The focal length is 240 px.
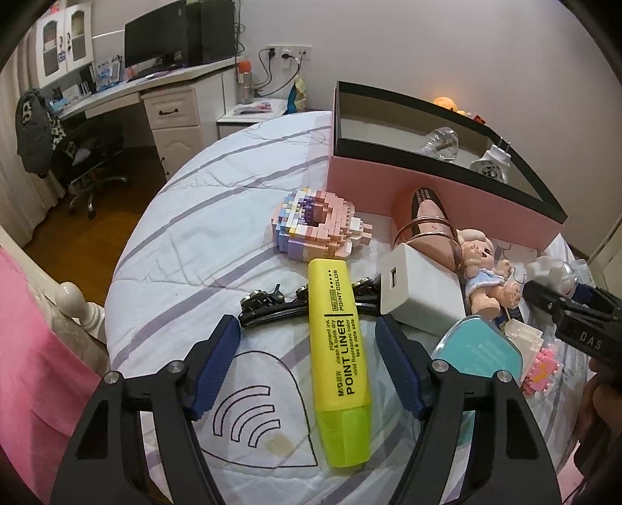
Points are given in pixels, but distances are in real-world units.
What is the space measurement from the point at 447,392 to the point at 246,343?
0.094 m

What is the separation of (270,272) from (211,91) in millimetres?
1116

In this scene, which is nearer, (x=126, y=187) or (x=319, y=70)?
(x=319, y=70)

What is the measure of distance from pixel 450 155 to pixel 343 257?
21.2 cm

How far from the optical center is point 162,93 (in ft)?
2.360

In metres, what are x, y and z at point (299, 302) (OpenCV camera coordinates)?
(-0.003, 0.025, 0.125)

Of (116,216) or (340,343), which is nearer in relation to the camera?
(340,343)

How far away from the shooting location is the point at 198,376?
6.8 cm

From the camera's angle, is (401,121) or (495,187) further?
(401,121)

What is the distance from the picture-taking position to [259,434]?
0.283 feet

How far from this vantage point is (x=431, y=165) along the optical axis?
0.148 metres

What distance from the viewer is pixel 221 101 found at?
959 mm

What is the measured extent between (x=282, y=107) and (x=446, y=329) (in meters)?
1.278

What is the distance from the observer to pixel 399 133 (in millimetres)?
302

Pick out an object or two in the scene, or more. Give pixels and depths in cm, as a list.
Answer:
- black hair clip [272,307]: 12.1 cm
- rose bottle [432,225]: 13.1 cm
- yellow highlighter [339,359]: 9.6 cm
- white charger cube [422,291]: 10.7 cm
- pastel brick donut [311,223]: 15.0 cm
- teal case [482,350]: 8.5 cm

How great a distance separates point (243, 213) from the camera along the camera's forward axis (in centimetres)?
17.4

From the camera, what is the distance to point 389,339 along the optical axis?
94 mm

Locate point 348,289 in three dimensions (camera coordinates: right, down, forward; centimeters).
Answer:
(2.2, 1.7, 11.7)
